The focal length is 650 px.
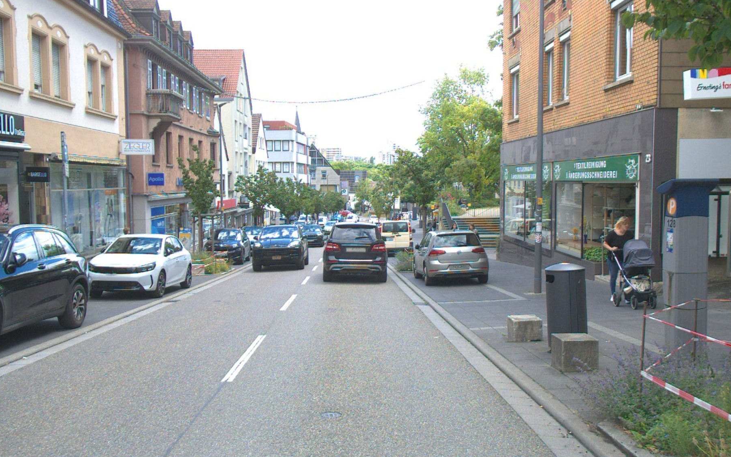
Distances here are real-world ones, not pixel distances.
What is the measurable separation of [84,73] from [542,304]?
57.6 ft

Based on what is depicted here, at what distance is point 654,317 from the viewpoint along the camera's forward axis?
493 centimetres

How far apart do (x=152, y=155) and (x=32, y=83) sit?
7.54 metres

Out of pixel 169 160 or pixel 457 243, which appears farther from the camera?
pixel 169 160

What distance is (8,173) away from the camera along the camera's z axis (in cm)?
1813

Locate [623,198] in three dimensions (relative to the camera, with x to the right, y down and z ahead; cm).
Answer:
(746, -83, 1888)

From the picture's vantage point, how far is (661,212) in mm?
13957

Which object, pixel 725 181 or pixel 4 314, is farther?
pixel 4 314

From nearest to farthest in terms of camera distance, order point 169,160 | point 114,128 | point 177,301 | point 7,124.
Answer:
point 177,301 → point 7,124 → point 114,128 → point 169,160

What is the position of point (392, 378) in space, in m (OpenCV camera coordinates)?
(0.29, 1.55, 7.06)

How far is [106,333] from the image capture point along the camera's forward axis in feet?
35.0

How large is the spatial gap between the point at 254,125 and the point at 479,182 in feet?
86.0

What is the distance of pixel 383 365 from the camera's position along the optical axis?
766 centimetres

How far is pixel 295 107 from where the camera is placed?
2809 cm

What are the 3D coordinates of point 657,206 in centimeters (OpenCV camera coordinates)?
(623, -44, 1395)

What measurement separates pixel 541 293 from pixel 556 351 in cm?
780

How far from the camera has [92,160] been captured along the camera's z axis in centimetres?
2285

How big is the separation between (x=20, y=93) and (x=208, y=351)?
1282 centimetres

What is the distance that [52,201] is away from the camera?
20092 mm

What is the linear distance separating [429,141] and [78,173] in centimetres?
4817

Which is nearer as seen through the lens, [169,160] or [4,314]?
[4,314]

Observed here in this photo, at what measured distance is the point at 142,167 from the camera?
29298 mm

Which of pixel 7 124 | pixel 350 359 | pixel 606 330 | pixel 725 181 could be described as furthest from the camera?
pixel 7 124
